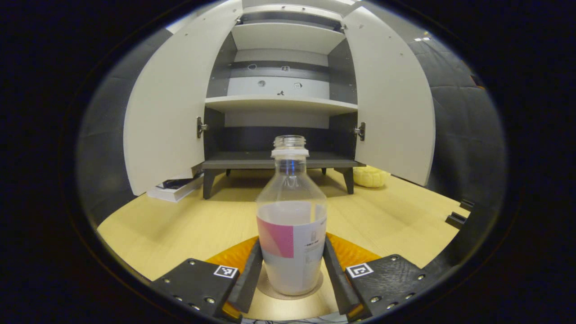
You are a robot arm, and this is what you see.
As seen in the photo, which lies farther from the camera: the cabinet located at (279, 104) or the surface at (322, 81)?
The surface at (322, 81)
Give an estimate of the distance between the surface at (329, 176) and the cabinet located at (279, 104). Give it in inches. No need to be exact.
Approximately 18 inches
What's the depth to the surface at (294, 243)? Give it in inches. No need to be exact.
Approximately 4 inches
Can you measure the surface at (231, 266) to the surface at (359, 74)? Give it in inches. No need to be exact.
Approximately 24 inches
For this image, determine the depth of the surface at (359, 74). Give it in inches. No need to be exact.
Approximately 15 inches
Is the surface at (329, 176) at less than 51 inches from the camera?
Yep
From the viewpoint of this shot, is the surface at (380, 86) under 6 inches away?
Nope
